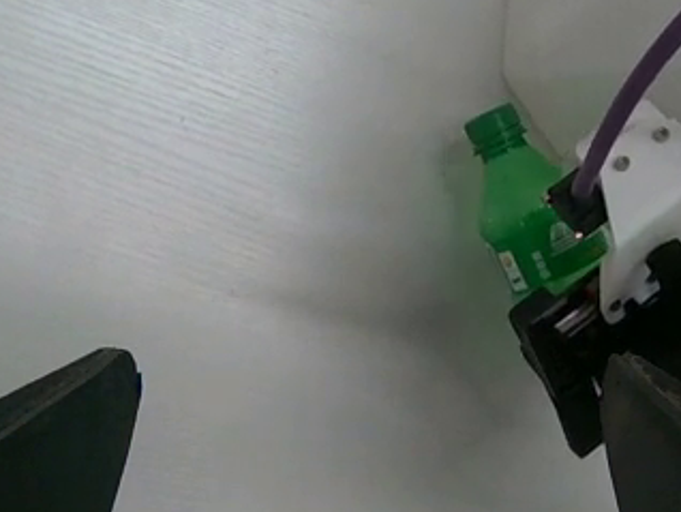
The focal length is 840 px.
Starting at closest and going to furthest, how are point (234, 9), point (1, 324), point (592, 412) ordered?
point (592, 412)
point (1, 324)
point (234, 9)

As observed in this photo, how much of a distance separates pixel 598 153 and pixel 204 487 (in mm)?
269

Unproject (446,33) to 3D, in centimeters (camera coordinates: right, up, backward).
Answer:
(6.2, 13.0, -49.1)

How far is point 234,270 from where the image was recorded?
0.449m

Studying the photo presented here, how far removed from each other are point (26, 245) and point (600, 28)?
0.297m

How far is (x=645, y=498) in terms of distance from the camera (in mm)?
121

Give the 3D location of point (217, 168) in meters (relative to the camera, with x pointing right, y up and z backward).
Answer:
(-0.064, 0.046, -0.445)

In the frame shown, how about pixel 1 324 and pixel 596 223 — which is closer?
pixel 596 223

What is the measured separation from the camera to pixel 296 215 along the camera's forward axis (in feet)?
1.513

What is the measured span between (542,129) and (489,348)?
0.450 ft

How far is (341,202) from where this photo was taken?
18.52 inches

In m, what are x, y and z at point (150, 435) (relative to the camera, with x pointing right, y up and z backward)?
(-0.096, -0.092, -0.435)

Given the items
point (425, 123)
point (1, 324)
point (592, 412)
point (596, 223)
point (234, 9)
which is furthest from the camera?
point (425, 123)

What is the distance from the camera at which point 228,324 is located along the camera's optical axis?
0.449 metres

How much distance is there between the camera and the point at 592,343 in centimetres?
34.6

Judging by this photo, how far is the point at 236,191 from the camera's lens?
44.9cm

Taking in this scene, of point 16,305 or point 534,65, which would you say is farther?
point 534,65

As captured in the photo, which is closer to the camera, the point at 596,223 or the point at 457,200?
the point at 596,223

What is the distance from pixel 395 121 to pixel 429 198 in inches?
1.91

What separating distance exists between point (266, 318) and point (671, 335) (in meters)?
0.212

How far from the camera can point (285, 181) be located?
1.505 ft

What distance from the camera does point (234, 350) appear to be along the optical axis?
450mm

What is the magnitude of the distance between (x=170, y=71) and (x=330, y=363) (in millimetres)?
176
